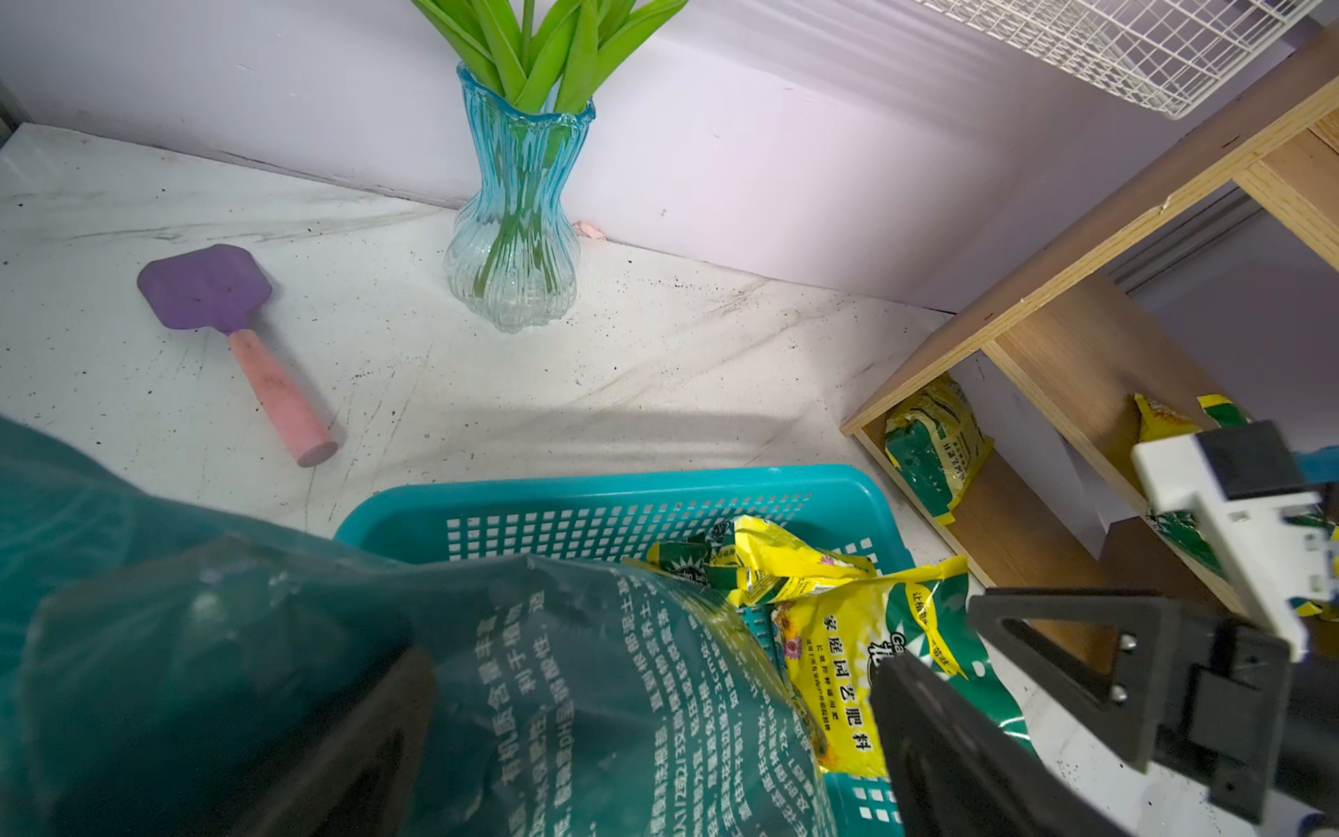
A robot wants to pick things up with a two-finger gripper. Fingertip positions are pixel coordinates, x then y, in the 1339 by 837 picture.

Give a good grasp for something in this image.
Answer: [[220, 365], [287, 346]]

